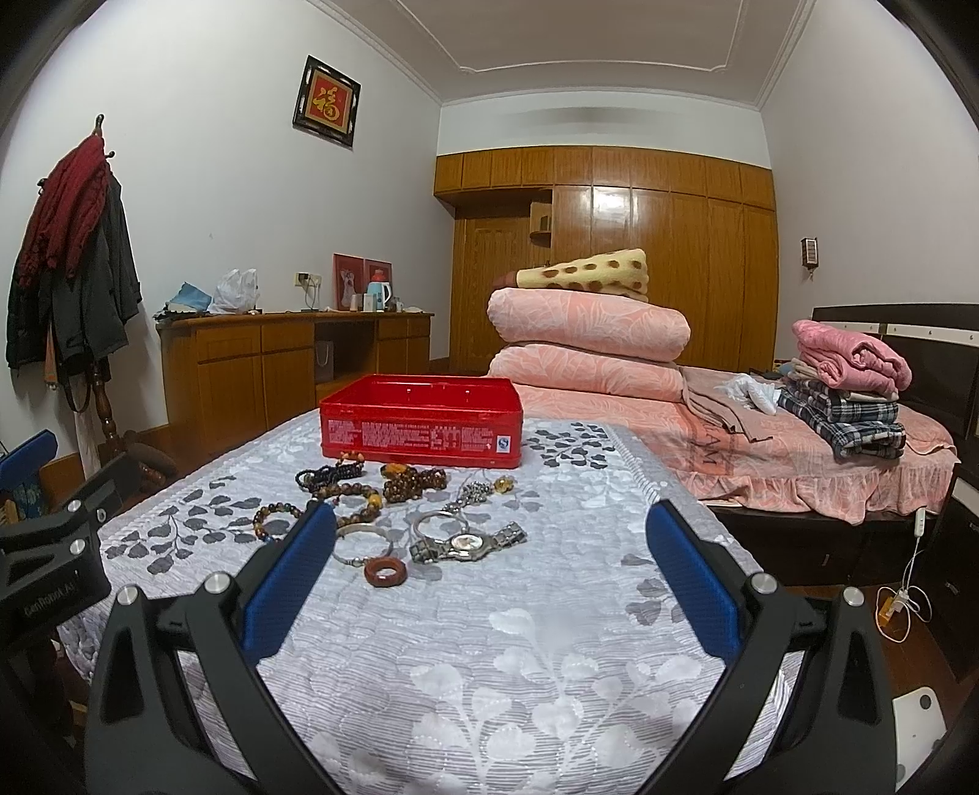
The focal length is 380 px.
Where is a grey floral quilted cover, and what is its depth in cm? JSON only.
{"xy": [521, 641], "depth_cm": 18.0}
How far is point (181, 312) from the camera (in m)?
1.196
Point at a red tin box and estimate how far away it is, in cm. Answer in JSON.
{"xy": [423, 428], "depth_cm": 42.0}
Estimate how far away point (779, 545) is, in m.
0.738
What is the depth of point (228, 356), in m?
1.391
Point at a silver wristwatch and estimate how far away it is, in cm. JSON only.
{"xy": [467, 540], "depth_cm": 27.5}
